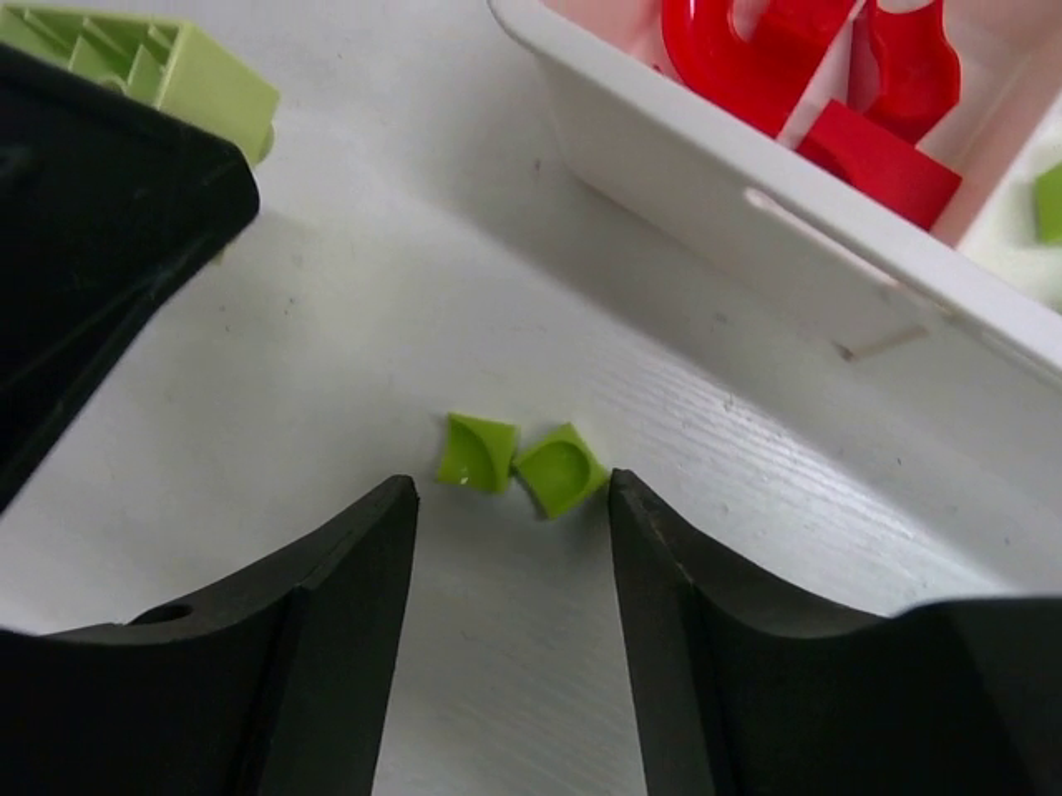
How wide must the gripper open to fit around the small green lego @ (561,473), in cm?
Just about 1.7cm.

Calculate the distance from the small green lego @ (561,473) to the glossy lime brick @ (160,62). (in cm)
~10.8cm

